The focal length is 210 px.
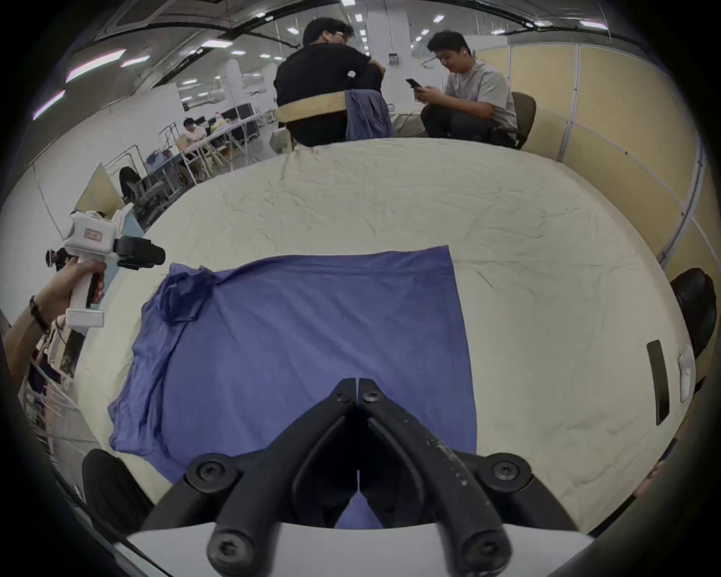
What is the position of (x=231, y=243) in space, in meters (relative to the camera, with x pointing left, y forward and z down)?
(0.271, 0.387, -0.094)

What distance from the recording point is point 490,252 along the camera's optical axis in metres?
0.283

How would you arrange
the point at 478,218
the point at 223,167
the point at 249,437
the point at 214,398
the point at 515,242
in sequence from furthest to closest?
the point at 223,167, the point at 478,218, the point at 515,242, the point at 214,398, the point at 249,437

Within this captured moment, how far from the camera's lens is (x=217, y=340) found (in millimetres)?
248

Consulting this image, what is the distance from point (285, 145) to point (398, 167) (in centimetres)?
169.4

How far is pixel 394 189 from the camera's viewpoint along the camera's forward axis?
0.425 m

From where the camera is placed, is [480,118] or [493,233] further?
[480,118]

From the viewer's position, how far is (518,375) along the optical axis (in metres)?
0.175

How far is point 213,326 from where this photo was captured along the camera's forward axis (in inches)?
10.38

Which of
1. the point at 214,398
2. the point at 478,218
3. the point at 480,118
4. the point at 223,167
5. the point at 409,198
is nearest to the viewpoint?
the point at 214,398

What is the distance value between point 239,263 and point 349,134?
79.8 cm

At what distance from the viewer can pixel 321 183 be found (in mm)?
495

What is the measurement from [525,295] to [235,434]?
392 mm

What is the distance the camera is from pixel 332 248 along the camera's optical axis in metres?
0.328

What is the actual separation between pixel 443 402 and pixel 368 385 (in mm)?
126

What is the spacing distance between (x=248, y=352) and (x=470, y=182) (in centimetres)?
55.6

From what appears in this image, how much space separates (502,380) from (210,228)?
65.8 cm

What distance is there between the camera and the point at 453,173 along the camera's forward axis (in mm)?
462

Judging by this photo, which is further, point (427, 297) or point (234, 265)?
point (234, 265)

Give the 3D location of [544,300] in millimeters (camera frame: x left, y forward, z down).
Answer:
(-251, 220, 15)

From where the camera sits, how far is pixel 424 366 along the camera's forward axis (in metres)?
0.201

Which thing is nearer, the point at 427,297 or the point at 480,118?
the point at 427,297

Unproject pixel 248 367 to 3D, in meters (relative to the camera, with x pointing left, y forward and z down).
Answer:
(0.133, 0.218, 0.093)
